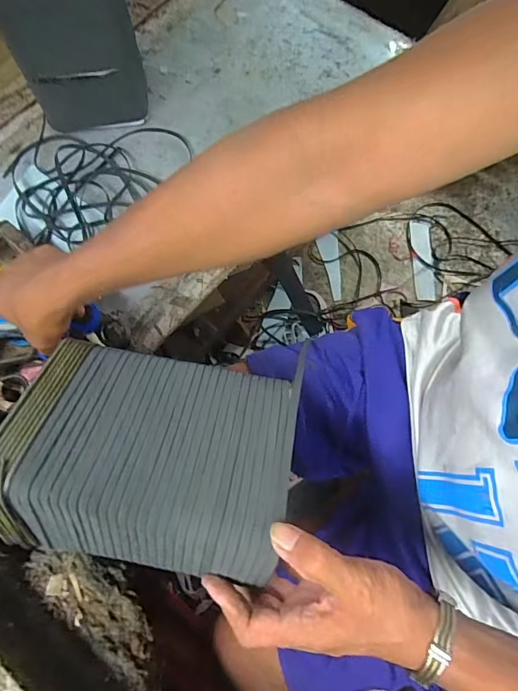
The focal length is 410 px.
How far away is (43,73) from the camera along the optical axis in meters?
0.542

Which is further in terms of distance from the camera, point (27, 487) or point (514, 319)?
point (514, 319)

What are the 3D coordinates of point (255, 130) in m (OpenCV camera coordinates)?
(-0.003, -0.141, 0.262)

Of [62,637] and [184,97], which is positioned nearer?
[62,637]

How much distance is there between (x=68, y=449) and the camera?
1.021ft

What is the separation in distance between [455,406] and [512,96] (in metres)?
0.256

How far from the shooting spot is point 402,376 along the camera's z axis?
0.475m

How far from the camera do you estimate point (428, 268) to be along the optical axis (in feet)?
3.701

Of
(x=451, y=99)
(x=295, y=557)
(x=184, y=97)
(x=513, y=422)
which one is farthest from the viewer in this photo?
(x=184, y=97)

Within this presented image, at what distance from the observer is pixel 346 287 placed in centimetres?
109.7

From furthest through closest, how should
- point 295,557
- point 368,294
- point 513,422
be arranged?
1. point 368,294
2. point 513,422
3. point 295,557

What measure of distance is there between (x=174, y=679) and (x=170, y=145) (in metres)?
0.802

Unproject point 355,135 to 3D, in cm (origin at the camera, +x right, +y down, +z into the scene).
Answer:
(5.5, -12.2, 23.5)

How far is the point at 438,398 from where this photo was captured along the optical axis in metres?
0.408

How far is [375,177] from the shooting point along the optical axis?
0.787ft

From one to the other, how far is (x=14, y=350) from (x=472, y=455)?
1.710ft

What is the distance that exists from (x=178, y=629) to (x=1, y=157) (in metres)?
0.805

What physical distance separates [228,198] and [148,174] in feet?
1.383

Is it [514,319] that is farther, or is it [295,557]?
[514,319]

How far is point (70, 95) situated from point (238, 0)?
39.8cm

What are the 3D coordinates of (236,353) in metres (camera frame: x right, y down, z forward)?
(-0.057, 0.017, 1.027)

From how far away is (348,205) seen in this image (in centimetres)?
26.6

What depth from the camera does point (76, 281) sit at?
337 mm
